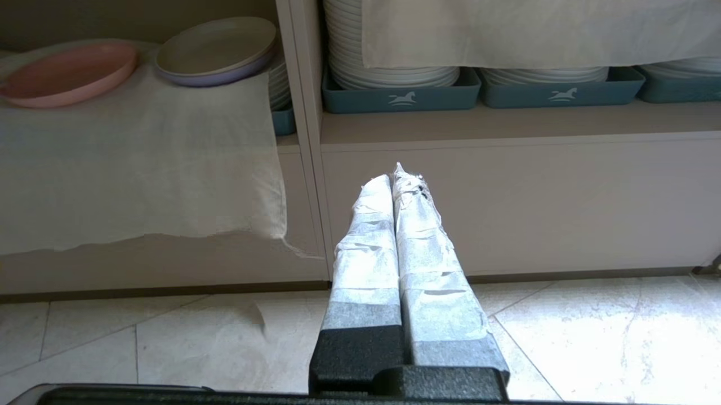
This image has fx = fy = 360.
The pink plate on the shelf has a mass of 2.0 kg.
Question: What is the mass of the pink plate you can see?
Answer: The pink plate has a mass of 2.0 kg.

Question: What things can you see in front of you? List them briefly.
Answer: Plates, trays, cloths, shelves, tiled floor, gripper fingers

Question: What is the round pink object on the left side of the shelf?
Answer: It is a pink plate.

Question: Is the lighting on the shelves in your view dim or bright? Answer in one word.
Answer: Dim

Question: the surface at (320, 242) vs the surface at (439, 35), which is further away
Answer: surface at (320, 242)

